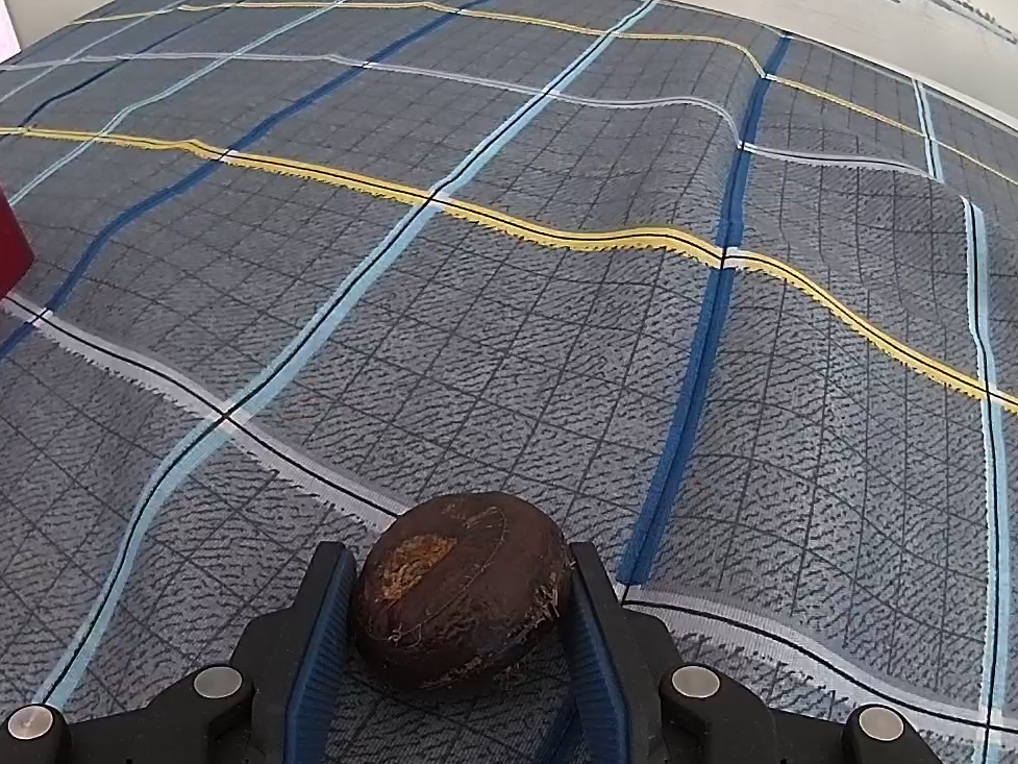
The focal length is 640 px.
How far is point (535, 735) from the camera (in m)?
0.106
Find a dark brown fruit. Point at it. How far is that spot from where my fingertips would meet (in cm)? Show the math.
Where the fingertips would meet: pixel (457, 568), depth ≈ 12.9 cm
Dark brown fruit: pixel (469, 577), depth ≈ 10.1 cm
Ahead = object depth - fingertip depth = 10.1 - 12.9 = -2.8 cm
Right of the fingertips ≈ 0.2 cm
Down from the fingertips ≈ -0.6 cm
Straight-line distance = √(ahead² + right² + down²) = √((-2.8)² + 0.2² + (-0.6)²) = 2.9 cm
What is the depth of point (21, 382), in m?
0.172
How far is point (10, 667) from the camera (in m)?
0.113
